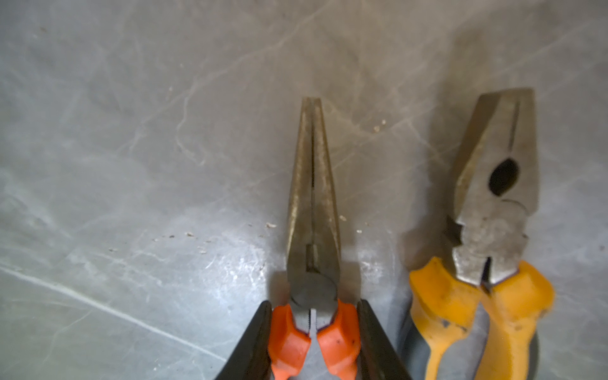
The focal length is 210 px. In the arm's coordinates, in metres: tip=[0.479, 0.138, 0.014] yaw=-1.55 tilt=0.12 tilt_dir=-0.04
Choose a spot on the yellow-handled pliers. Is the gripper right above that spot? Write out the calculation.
Yellow-handled pliers: pixel (480, 272)
Spot straight below the gripper: (311, 313)
Error right in the image ≈ 0.057 m
Error up in the image ≈ 0.032 m
Image right, in the arm's axes = (cos(yaw), sin(yaw)) = (cos(-1.55), sin(-1.55)) = (0.021, -1.000)
Image up, in the arm's axes = (-sin(yaw), cos(yaw)) = (1.000, 0.021)
Move = error right × image right + error up × image up = 0.057 × (0.021, -1.000) + 0.032 × (1.000, 0.021) = (0.033, -0.056) m
Target = tip + move = (0.479, 0.138) + (0.033, -0.056) = (0.512, 0.082) m
Distance to move = √(0.033² + (-0.056)²) = 0.065 m
Lined up (within 0.02 m)? 0.065 ≥ 0.02, so no
